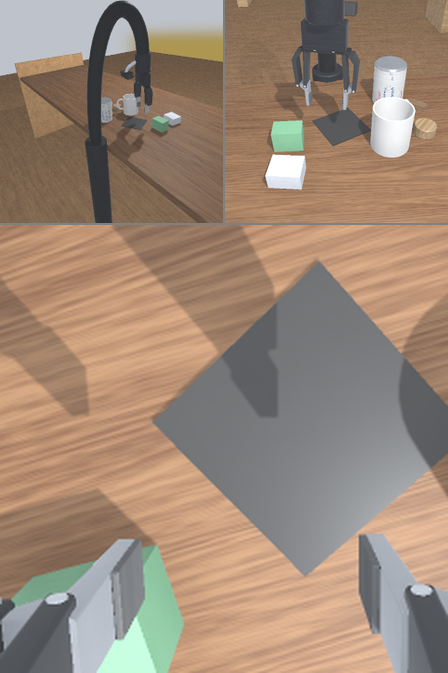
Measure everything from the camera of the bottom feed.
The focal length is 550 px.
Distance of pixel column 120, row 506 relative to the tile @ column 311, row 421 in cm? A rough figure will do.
Approximately 9 centimeters.
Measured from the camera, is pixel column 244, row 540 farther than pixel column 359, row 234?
Yes.
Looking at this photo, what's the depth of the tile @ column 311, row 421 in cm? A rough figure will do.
Approximately 23 centimeters.
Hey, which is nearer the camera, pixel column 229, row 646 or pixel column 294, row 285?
Pixel column 294, row 285.
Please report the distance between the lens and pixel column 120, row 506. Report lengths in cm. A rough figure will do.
Approximately 26 centimeters.
